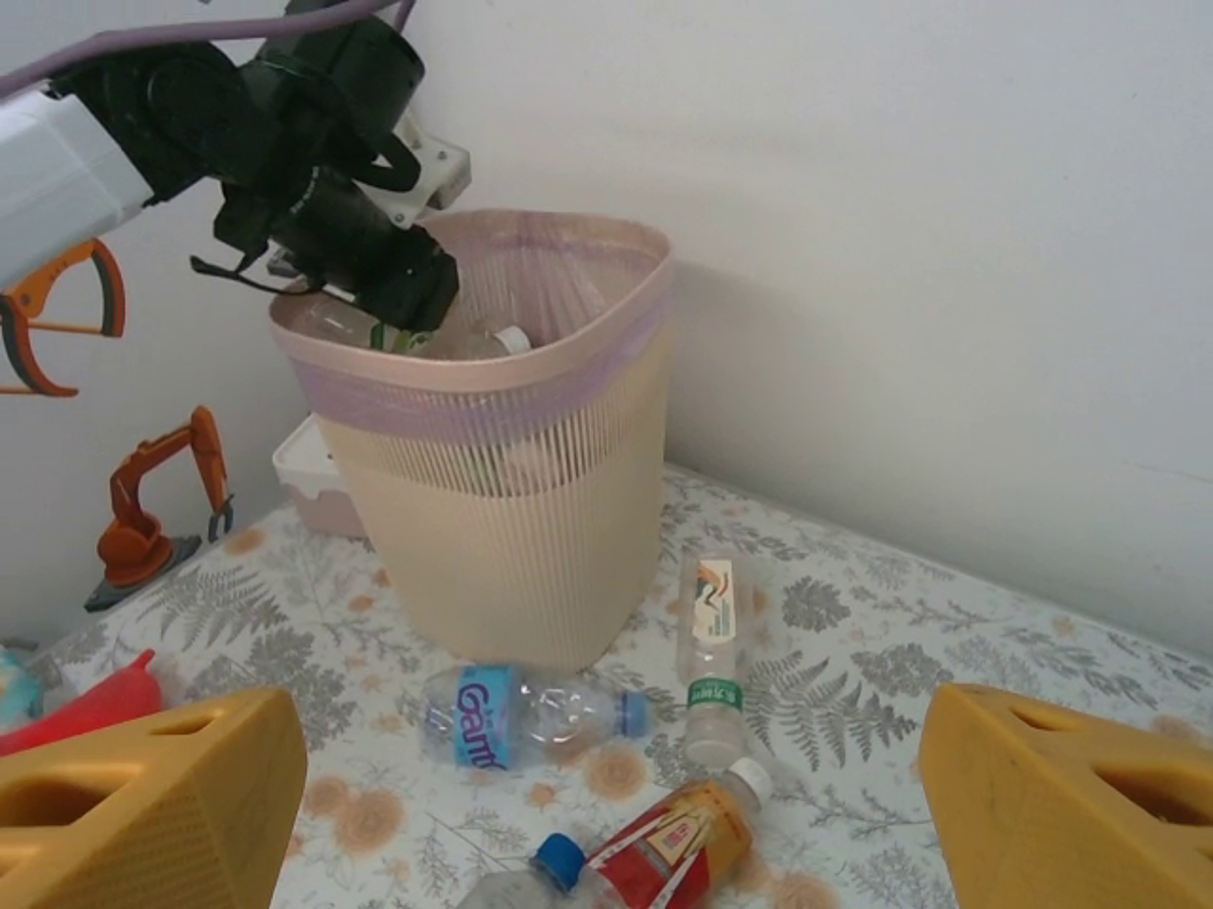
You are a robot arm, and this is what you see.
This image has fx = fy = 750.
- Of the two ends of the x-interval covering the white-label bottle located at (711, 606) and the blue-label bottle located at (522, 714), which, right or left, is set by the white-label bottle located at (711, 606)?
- right
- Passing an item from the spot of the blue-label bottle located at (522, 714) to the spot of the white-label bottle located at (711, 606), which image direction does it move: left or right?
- right
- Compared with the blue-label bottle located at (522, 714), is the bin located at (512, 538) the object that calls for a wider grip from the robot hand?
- yes
